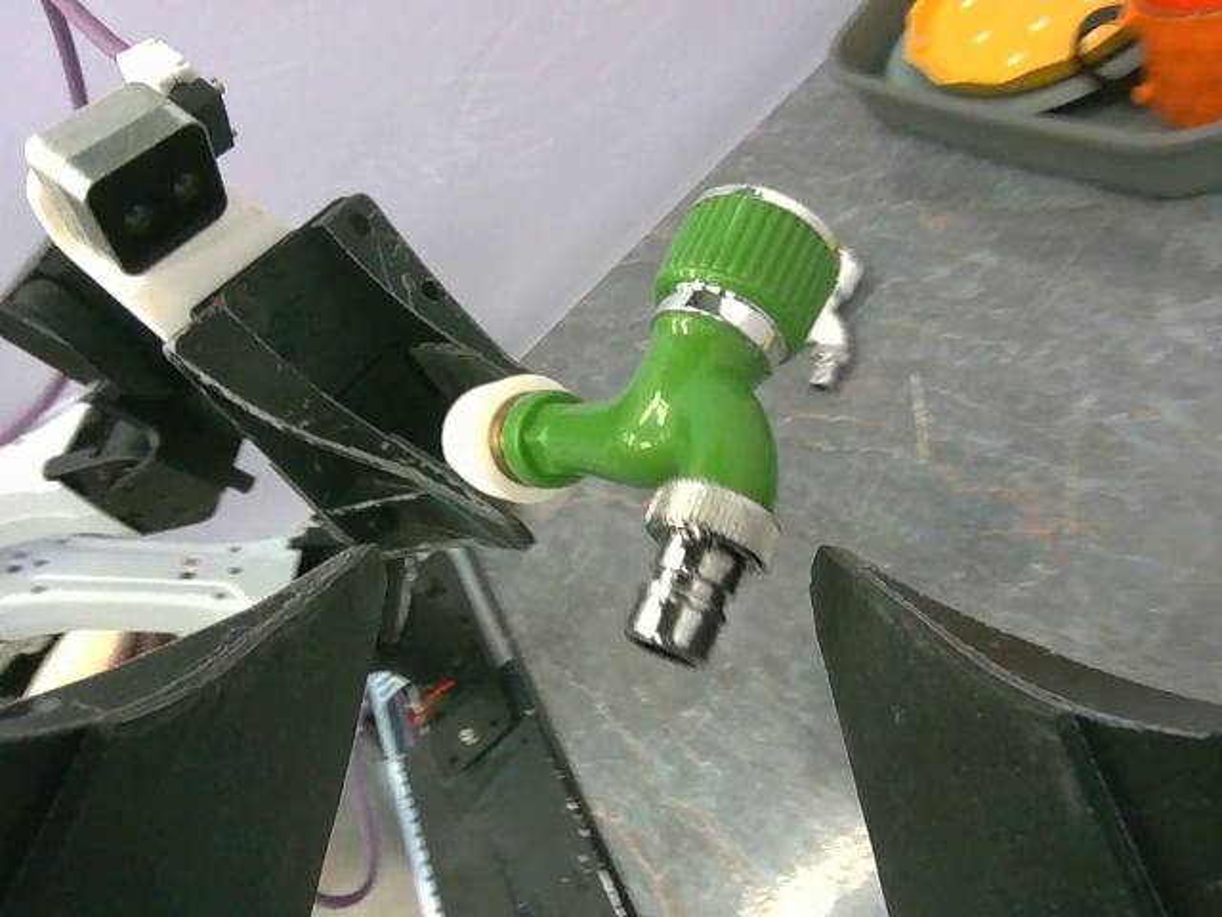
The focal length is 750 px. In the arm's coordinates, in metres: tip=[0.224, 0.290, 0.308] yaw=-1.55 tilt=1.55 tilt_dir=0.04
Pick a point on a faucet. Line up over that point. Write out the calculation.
Faucet: pixel (749, 272)
Spot straight below the gripper: (940, 843)
Offset right in the picture ≈ 0.043 m, after correcting for the viewing angle (in raw pixels, the point is left of the landing spot)
Offset up in the picture ≈ 0.052 m
Picture right, in the arm's axes = (cos(yaw), sin(yaw)) = (cos(-1.55), sin(-1.55)) = (0.021, -1.000)
Picture up, in the arm's axes = (-sin(yaw), cos(yaw)) = (1.000, 0.021)
Move = offset right × picture right + offset up × picture up = 0.043 × (0.021, -1.000) + 0.052 × (1.000, 0.021) = (0.053, -0.042) m
Target = tip + move = (0.224, 0.290) + (0.053, -0.042) = (0.277, 0.248) m
Length of the move = √(0.053² + (-0.042)²) = 0.068 m
Lined up to begin with (within 0.02 m)? 0.068 ≥ 0.02, so no
